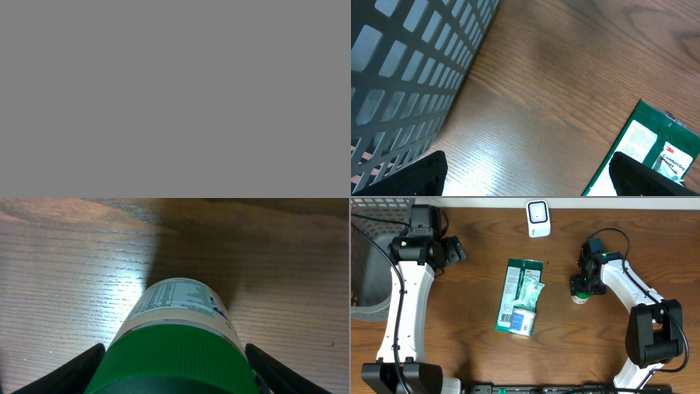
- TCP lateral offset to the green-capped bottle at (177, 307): Right 0.2 cm.
